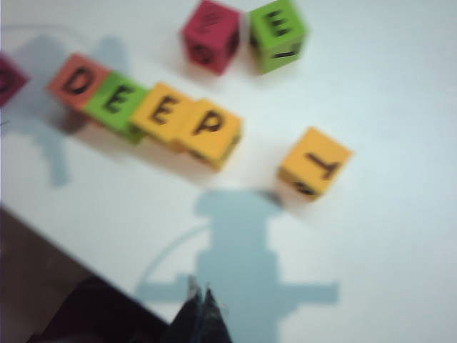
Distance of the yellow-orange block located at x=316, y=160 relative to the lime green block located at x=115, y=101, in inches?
I get 8.3 in.
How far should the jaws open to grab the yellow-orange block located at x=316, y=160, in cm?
Approximately 4.7 cm.
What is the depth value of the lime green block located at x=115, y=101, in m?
The depth is 0.336 m.
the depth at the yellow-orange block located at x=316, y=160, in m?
Somewhere near 0.309 m.
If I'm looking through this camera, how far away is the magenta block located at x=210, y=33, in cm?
About 34.9 cm from the camera.
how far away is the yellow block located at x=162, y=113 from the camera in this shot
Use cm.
Estimated at 33.0 cm.
